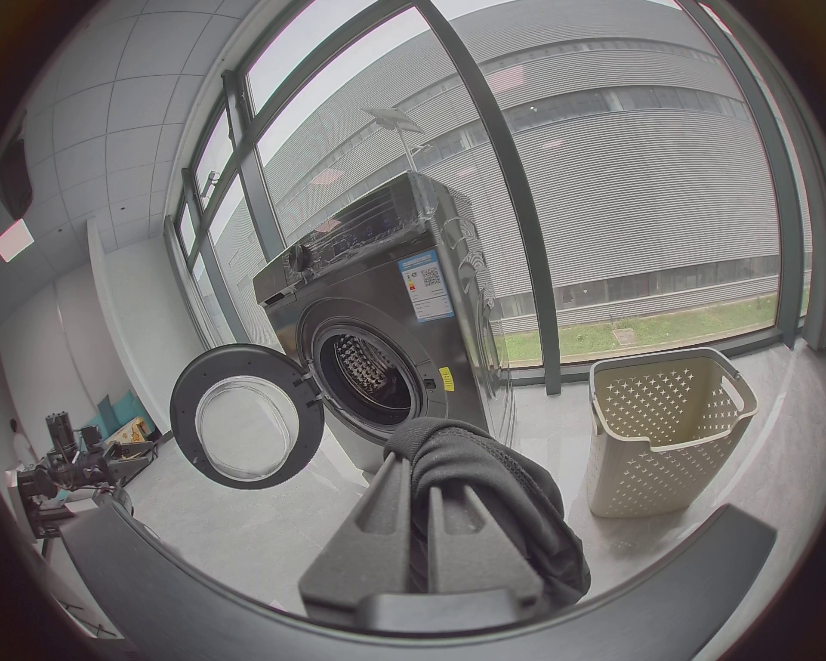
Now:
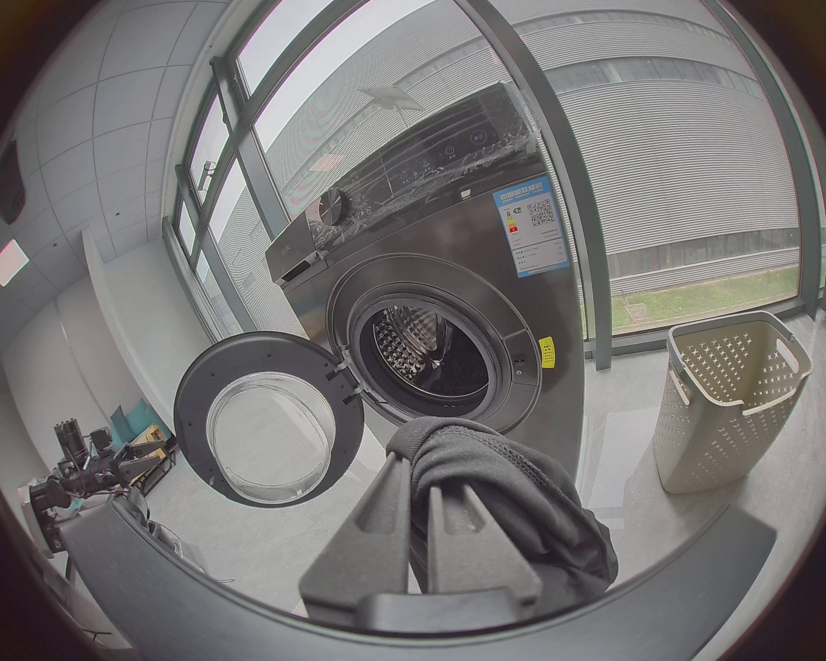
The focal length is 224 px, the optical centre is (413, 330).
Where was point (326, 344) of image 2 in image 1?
[296, 357]
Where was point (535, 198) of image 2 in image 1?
[426, 265]
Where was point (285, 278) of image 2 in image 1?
[267, 302]
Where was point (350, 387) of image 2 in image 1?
[313, 393]
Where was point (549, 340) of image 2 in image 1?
[446, 369]
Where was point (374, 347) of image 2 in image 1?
[334, 363]
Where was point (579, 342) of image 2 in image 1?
[467, 372]
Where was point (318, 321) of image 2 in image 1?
[290, 337]
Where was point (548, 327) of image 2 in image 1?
[444, 360]
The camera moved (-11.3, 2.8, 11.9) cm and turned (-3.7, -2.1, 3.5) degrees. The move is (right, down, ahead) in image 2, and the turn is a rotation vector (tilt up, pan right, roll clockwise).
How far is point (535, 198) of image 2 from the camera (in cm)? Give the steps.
Same point in image 1: (426, 265)
Lens distortion: too large to triangulate
Estimated depth ~ 21.2 cm
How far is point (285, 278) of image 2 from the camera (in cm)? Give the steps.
Same point in image 1: (267, 302)
Lens distortion: too large to triangulate
Estimated depth ~ 47.3 cm
